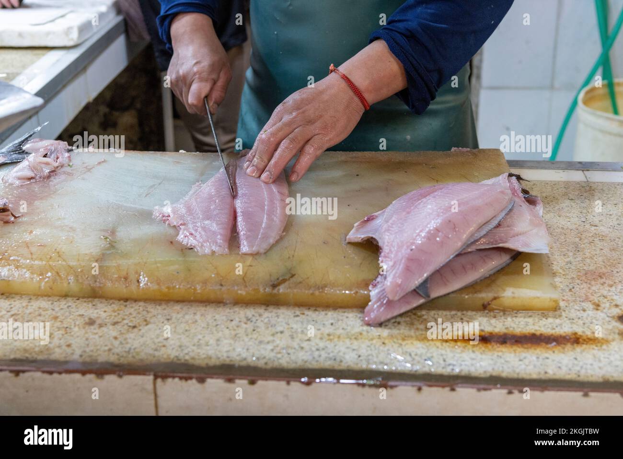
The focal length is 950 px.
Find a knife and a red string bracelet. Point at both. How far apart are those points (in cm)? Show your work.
Knife: at (218, 145), depth ≈ 108.4 cm
Red string bracelet: at (351, 86), depth ≈ 107.6 cm
Gap in the image plane ≈ 16.5 cm
Depth gap = 108.4 - 107.6 = 0.8 cm
Straight-line distance = √(gap in the image plane² + depth gap²) = √(16.5² + 0.8²) = 16.5 cm
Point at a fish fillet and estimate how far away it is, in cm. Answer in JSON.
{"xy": [431, 229], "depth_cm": 91.2}
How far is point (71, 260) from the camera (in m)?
0.96
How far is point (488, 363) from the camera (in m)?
0.85
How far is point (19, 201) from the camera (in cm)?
105.1
